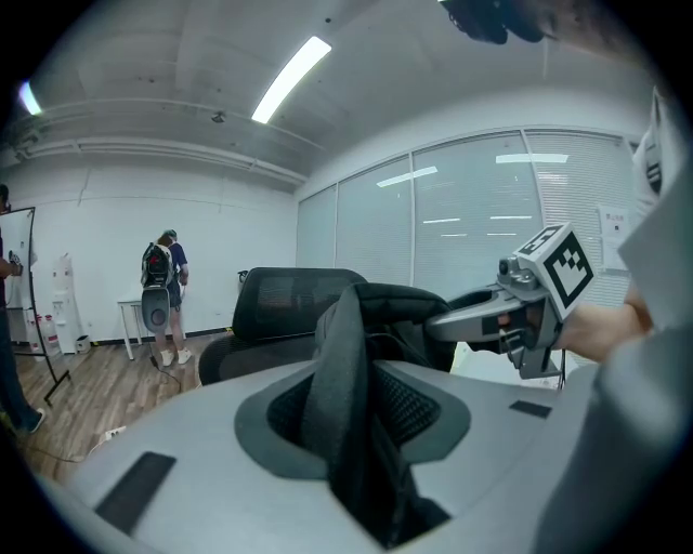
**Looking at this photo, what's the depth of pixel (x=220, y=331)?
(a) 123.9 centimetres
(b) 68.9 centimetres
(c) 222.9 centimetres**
c

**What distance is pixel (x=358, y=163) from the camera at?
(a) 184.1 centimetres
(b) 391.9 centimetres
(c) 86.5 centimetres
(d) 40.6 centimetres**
a

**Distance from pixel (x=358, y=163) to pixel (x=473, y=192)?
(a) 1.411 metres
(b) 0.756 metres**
a

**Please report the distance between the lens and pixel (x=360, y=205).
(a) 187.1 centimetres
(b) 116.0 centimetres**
a

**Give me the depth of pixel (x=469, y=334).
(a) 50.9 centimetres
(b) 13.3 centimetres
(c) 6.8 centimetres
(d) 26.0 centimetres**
b

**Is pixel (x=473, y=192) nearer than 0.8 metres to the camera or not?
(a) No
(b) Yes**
a

